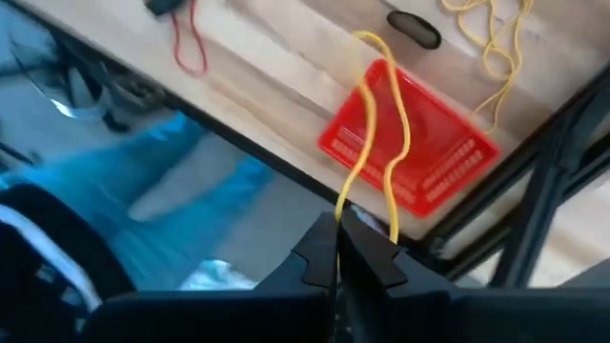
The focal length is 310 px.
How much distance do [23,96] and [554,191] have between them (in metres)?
2.27

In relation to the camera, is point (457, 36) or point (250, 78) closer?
point (457, 36)

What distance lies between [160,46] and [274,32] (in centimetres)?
15.8

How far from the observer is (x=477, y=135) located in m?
0.29

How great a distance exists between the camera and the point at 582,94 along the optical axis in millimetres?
300

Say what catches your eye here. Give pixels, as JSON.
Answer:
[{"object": "yellow band", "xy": [371, 125]}]

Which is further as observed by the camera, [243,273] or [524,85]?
[243,273]

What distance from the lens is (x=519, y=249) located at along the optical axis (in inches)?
10.28

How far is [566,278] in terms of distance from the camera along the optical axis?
1.312 feet

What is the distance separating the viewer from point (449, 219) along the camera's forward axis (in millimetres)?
392

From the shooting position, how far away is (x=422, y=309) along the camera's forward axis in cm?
4.4

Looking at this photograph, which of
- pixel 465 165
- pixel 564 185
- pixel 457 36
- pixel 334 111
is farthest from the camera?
pixel 334 111

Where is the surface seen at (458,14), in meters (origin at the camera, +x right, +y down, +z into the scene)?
(0.144, -0.153, 0.297)

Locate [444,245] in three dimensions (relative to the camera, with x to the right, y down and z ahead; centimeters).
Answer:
(17.4, 9.5, 40.1)

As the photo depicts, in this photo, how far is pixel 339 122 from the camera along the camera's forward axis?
0.35 m

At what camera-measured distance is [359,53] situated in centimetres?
33.8

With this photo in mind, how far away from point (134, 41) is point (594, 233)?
0.61m

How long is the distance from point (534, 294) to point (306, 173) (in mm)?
397
